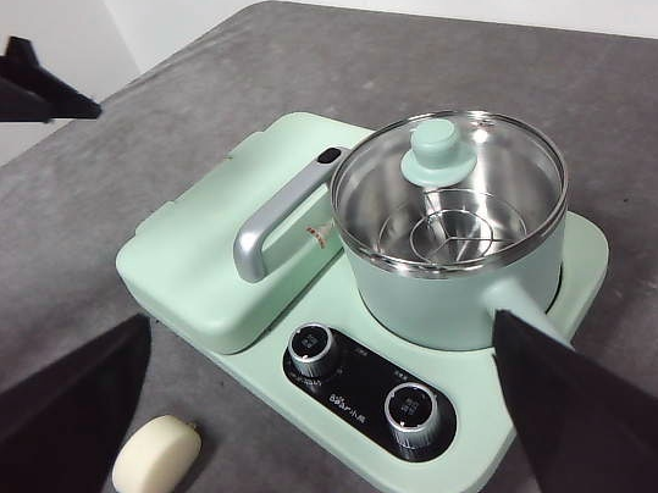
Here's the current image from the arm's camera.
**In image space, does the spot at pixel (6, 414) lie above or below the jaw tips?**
Below.

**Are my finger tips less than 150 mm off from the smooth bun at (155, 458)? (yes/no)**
No.

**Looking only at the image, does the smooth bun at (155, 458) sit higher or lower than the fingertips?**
Lower.

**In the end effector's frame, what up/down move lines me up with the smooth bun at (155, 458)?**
241 mm down.

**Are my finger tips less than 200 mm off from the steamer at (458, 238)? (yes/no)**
No.

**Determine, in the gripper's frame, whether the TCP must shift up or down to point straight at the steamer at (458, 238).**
Down.

